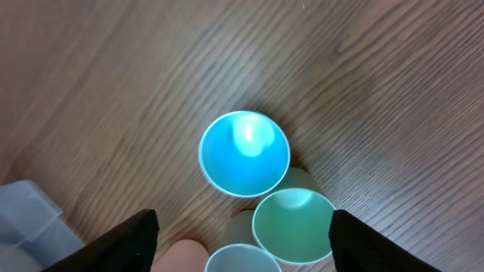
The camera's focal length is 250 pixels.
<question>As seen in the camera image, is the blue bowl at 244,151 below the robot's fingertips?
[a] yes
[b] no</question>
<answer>[b]</answer>
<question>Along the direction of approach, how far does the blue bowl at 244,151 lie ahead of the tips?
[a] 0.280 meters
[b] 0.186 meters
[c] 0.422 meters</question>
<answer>[b]</answer>
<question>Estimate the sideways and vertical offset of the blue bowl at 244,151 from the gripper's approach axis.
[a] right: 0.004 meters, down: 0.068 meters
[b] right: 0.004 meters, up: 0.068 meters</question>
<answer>[a]</answer>
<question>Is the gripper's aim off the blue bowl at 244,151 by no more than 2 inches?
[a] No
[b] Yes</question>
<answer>[a]</answer>
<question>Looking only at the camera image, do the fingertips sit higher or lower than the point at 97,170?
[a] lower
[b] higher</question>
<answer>[a]</answer>
